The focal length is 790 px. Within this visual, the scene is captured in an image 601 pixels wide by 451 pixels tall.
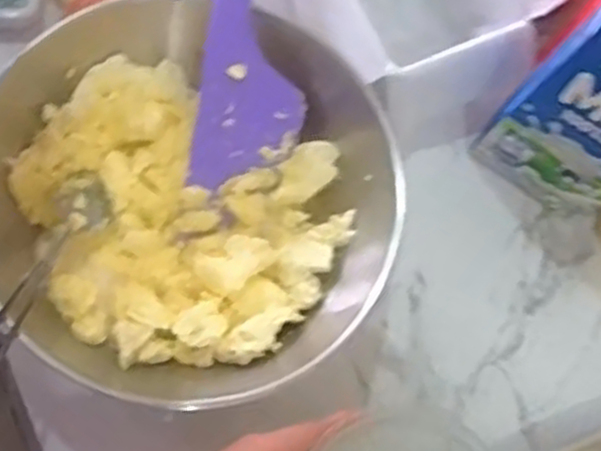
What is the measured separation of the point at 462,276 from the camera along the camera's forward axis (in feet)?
1.982

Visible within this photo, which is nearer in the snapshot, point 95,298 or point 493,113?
point 95,298

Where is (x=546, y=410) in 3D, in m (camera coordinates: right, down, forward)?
(0.163, 0.127, 0.579)

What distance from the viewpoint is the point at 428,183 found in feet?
2.010

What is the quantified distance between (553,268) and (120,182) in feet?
1.038

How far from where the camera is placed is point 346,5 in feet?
1.893

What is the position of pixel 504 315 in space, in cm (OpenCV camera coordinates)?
(13.9, 6.5, 59.9)

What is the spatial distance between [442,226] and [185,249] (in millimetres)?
194

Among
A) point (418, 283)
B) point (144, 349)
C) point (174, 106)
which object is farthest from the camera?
point (418, 283)

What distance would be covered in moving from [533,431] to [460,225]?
0.497 ft

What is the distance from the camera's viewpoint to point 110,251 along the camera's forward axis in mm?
510

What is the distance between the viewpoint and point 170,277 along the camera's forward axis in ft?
1.703

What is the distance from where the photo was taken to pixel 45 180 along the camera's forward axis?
503 mm

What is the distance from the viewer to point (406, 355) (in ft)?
1.885

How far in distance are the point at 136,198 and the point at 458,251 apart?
0.786ft

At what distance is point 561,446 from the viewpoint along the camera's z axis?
22.32 inches

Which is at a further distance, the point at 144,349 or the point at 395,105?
the point at 395,105

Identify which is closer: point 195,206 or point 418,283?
point 195,206

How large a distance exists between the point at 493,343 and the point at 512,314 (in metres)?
0.026

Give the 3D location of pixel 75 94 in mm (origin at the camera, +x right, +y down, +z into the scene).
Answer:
(-151, -89, 517)

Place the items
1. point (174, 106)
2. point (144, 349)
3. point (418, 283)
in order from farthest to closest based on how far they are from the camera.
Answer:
point (418, 283), point (174, 106), point (144, 349)

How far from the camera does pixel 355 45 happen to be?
0.576 metres

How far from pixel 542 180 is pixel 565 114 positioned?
0.233ft
